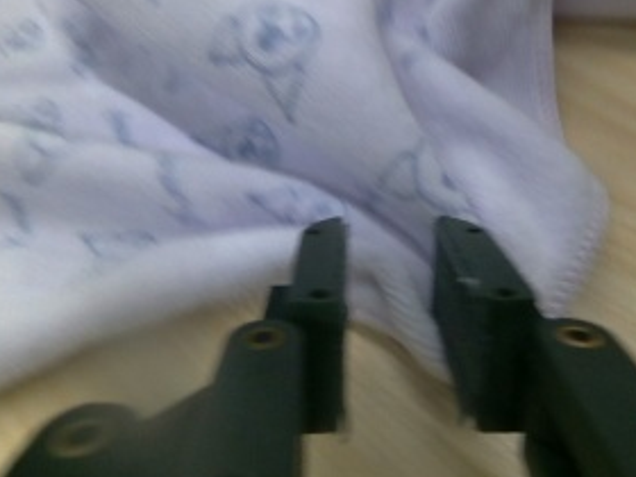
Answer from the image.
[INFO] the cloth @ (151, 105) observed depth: 164 mm.
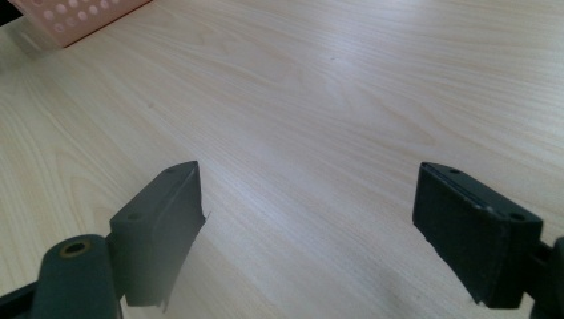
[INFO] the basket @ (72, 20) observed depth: 345 mm.
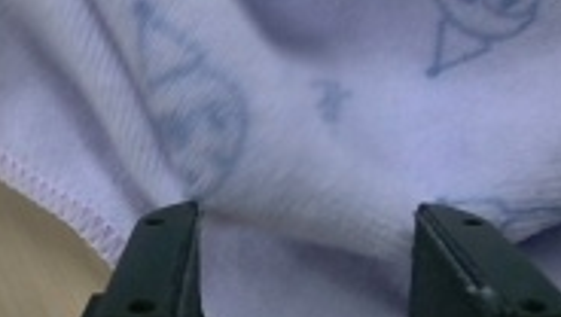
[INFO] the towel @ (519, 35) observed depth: 116 mm.
